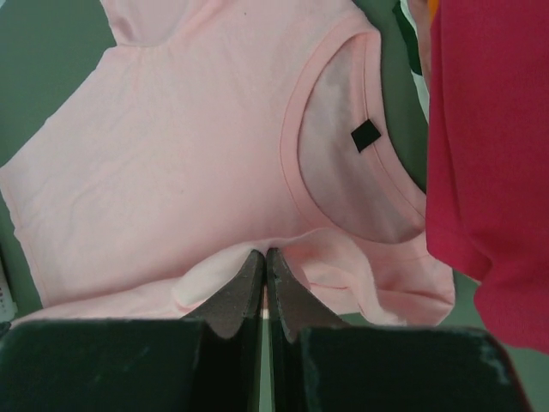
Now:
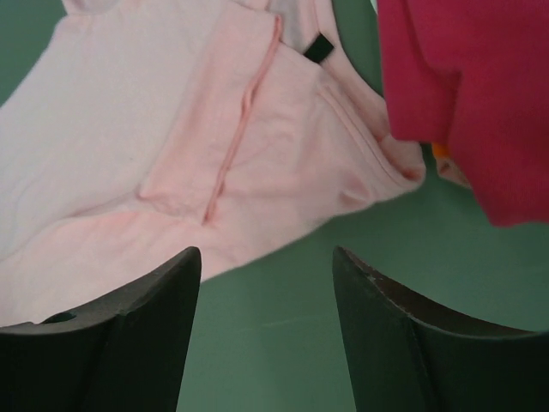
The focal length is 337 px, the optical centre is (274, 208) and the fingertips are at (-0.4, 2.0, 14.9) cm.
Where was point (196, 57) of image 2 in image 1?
[247, 110]
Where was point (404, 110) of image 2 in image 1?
[442, 241]
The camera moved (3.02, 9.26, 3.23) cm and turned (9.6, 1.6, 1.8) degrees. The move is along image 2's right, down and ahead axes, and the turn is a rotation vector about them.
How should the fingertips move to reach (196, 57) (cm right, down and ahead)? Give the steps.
Same point in image 1: (247, 110)
Lens distortion: small
Corrected for the turn = (247, 110) rotated by (-9.6, -1.6, -1.8) degrees = (236, 170)
Shift in y = 170 - 57 = 113 px
Pixels from centre = 170 - 208 = -38 px
Depth = (focal length * move down - pixels from centre * move ahead) / shift = (337 * 9.26 - (-38) * 3.23) / 113 = (3120.62 - (-122.74)) / 113 = 3243.36 / 113 = 28.7 cm
Right of the camera ~ -6.7 cm
Down from the camera ~ -13.0 cm
Offset = (right, down, depth) - fingertips = (-6.7, -13.0, 28.7) - (-0.4, 2.0, 14.9) = (-6.3, -15.0, 13.8) cm
Is that point where the fingertips would close? no
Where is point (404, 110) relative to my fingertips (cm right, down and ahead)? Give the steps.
Same point in image 1: (442, 241)
Lens distortion: small
Corrected for the turn = (442, 241) rotated by (-9.6, -1.6, -1.8) degrees = (437, 293)
Shift in y = 293 - 110 = 183 px
Pixels from centre = 293 - 208 = 85 px
Depth = (focal length * move down - pixels from centre * move ahead) / shift = (337 * 9.26 - 85 * 3.23) / 183 = (3120.62 - 274.55) / 183 = 2846.07 / 183 = 15.6 cm
Right of the camera = (x - centre x) * depth / focal length = (404 - 274) * 15.6 / 337 = 6.0 cm
Down from the camera = (y - centre y) * depth / focal length = (110 - 208) * 15.6 / 337 = -4.5 cm
Offset = (right, down, depth) - fingertips = (6.0, -4.5, 15.6) - (-0.4, 2.0, 14.9) = (6.4, -6.5, 0.7) cm
Is that point where the fingertips would close? no
